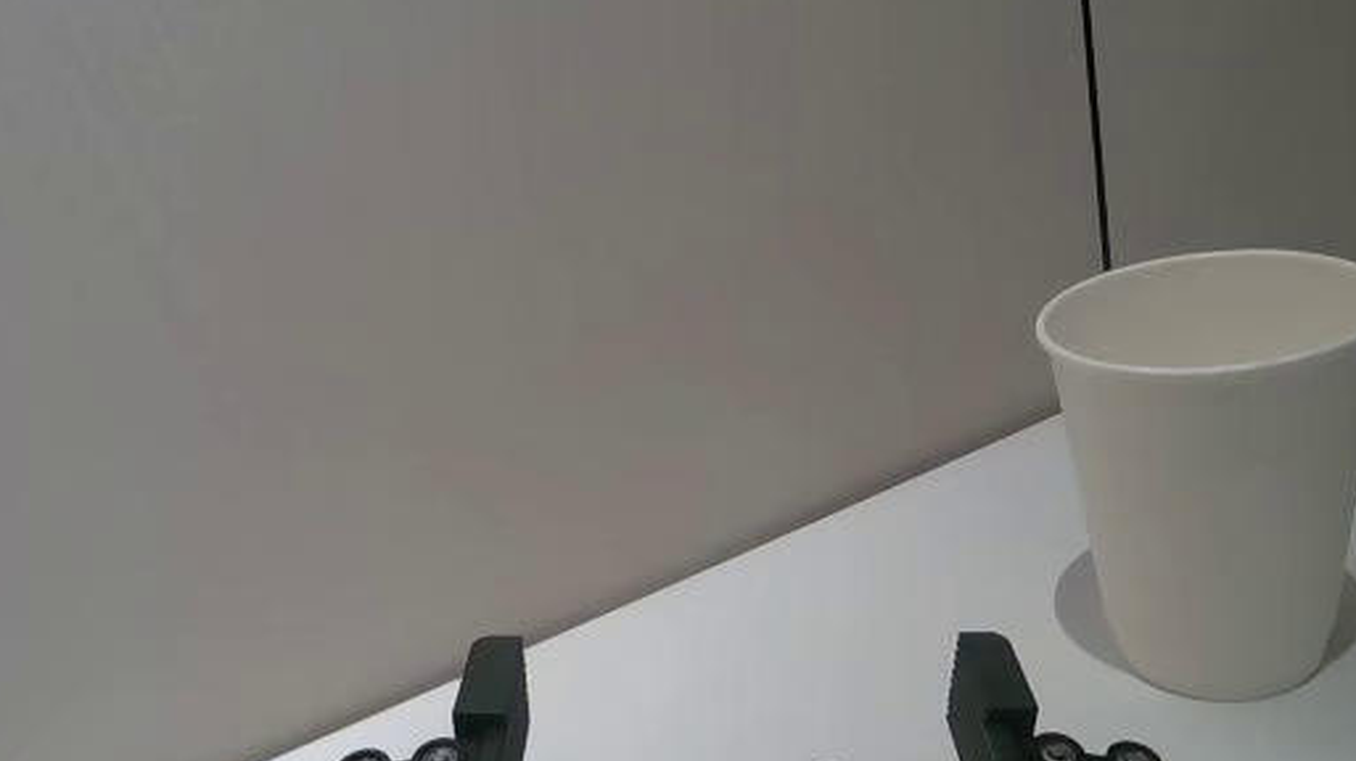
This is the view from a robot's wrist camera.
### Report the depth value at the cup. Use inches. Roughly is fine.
about 10 inches

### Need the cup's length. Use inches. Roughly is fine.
about 5 inches

